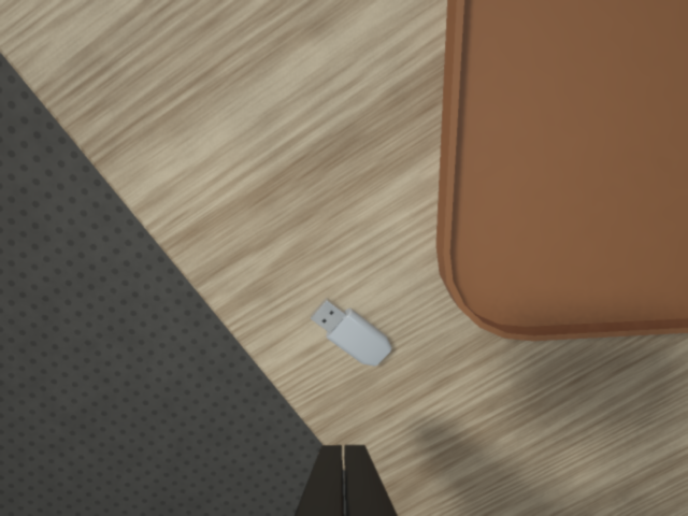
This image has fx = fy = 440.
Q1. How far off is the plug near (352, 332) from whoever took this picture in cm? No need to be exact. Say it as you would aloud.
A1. twenty centimetres

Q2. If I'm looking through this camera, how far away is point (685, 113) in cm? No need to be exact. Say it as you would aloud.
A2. nineteen centimetres

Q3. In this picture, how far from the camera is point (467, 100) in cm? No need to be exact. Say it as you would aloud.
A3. eighteen centimetres

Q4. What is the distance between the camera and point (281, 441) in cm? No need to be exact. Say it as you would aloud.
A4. one hundred thirty-four centimetres

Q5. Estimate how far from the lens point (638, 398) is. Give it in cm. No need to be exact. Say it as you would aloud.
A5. twenty-four centimetres

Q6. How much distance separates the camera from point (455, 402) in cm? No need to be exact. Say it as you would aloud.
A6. twenty-three centimetres

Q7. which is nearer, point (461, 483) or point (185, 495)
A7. point (461, 483)

